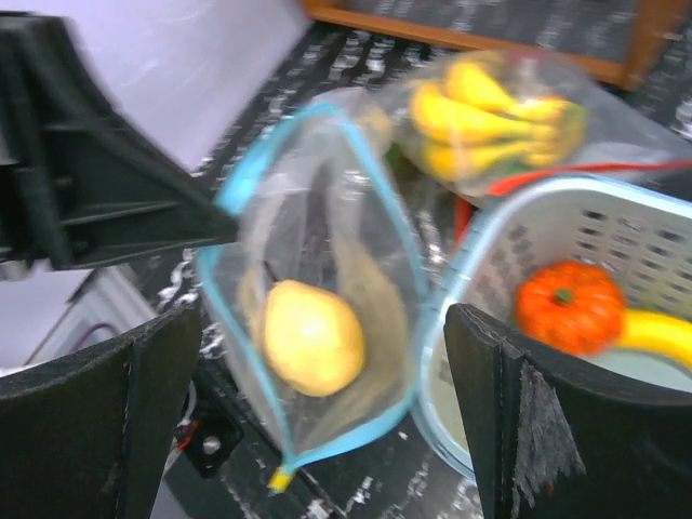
### How much farther into the scene does the spot at pixel (604, 220) lie than the spot at pixel (22, 462)?
(A) 214 millimeters (B) 107 millimeters
A

### Which lies at a shorter distance from the camera: the spot at pixel (8, 194) or the spot at pixel (111, 262)?
(A) the spot at pixel (111, 262) (B) the spot at pixel (8, 194)
B

### In terms of distance from the camera, does the spot at pixel (317, 215) exceed the spot at pixel (391, 370)?
(A) No (B) Yes
A

